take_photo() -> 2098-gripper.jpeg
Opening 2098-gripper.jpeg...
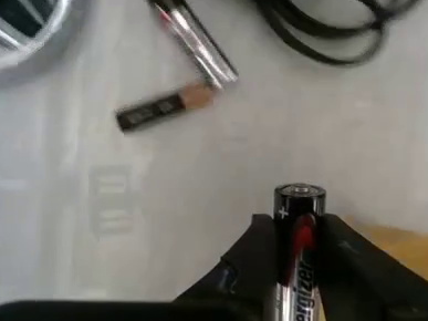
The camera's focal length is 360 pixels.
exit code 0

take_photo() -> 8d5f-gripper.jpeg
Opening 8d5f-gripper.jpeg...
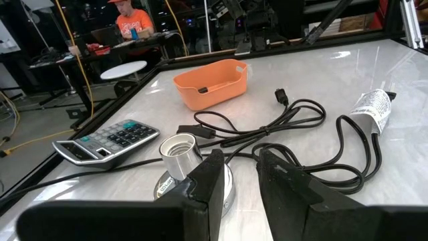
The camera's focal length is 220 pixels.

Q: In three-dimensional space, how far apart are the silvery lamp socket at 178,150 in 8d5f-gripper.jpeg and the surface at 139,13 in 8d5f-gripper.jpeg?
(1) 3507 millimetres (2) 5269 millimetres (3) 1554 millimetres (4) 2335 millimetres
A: 4
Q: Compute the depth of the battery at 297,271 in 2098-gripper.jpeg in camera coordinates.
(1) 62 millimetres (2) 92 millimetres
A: 2
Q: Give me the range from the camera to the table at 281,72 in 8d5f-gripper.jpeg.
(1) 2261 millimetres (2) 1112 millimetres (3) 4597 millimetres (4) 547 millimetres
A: 4
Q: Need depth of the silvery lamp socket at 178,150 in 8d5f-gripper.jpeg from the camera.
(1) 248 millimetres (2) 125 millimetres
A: 1
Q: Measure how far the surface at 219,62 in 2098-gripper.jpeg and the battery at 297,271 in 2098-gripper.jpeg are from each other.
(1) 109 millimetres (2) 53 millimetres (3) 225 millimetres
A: 1
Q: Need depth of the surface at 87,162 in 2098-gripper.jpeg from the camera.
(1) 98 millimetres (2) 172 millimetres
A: 2
